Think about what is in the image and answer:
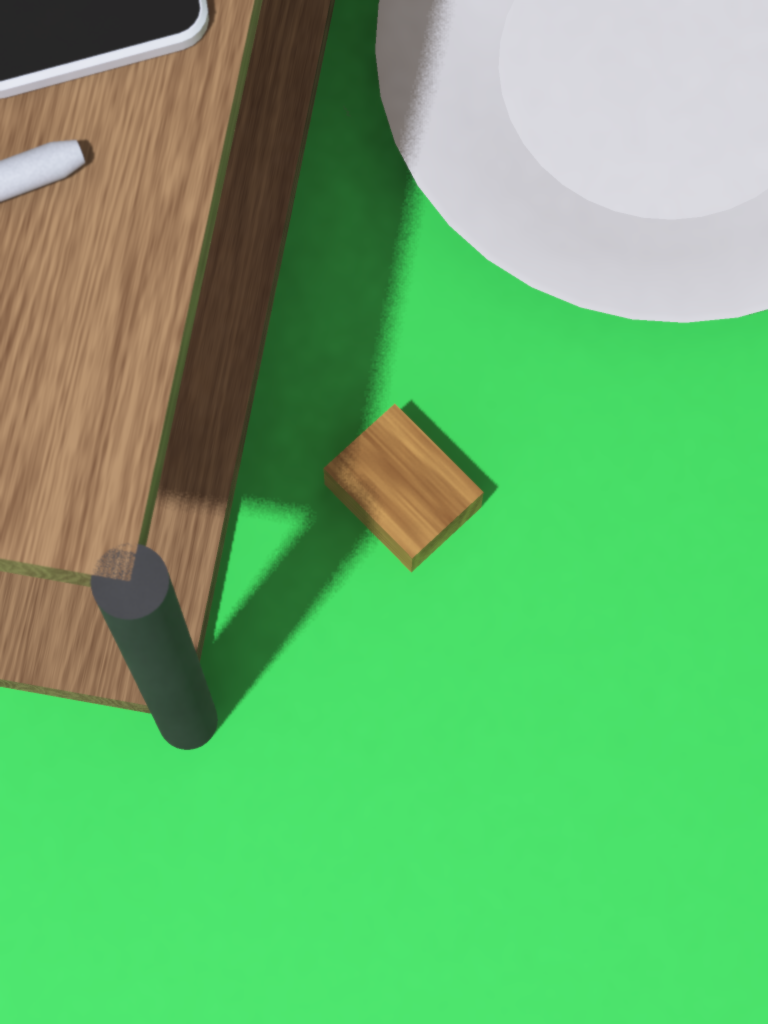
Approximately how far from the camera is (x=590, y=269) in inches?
35.02

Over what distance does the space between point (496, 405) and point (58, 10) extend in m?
0.264

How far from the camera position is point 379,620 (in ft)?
2.852

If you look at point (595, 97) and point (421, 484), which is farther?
point (595, 97)

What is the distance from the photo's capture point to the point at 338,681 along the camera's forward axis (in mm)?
863

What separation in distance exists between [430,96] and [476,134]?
0.023m

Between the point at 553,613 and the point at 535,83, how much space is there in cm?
21.0

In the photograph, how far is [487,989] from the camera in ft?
2.737

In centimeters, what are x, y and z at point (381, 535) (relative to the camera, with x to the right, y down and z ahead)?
(-0.1, 0.9, 86.8)

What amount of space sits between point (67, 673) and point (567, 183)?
0.875 ft

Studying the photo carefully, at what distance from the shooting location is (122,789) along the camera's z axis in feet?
2.797

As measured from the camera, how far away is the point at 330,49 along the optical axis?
93.0 cm

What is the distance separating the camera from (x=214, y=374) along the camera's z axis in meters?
0.877

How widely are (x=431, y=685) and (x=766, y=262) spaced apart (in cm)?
20.3

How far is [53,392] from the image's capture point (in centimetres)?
67.0

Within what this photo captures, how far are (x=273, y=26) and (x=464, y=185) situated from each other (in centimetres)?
9.8

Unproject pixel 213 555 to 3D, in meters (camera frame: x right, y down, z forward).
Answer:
(-0.062, 0.016, 0.859)

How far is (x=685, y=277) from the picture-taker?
2.920 ft

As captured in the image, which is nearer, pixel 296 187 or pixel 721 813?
pixel 721 813

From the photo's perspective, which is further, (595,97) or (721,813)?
(595,97)

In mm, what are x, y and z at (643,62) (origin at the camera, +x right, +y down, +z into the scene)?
(101, -175, 924)
